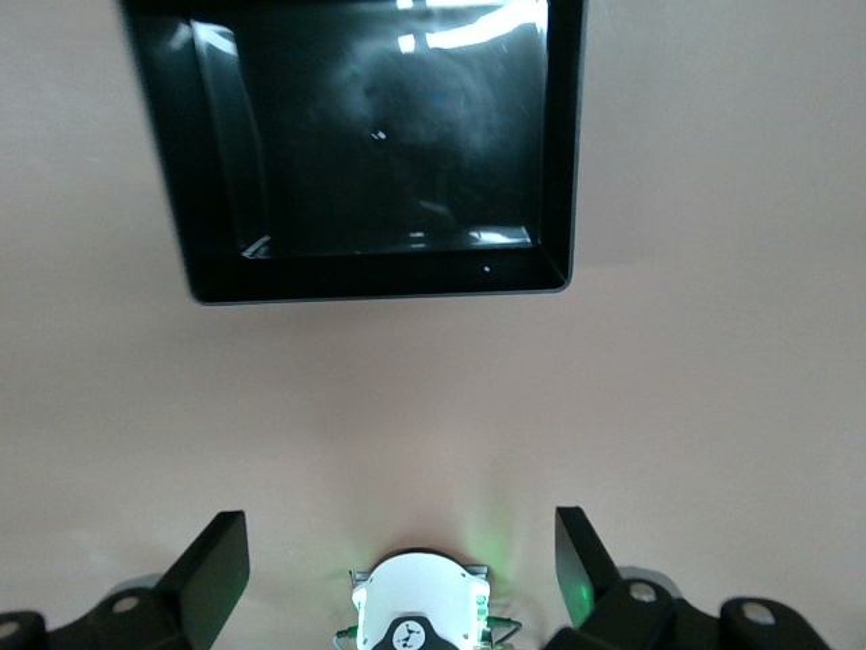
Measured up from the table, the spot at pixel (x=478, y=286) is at 8.1 centimeters.
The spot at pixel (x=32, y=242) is 0.0 centimeters above the table.
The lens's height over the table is 50.1 centimeters.
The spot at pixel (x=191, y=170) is 5.4 centimeters above the table.
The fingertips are 37.9 centimeters off the table.
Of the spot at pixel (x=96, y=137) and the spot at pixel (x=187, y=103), the spot at pixel (x=96, y=137) is lower.
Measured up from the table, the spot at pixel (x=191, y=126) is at 3.7 centimeters.
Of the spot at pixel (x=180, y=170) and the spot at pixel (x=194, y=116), the spot at pixel (x=180, y=170) is higher.
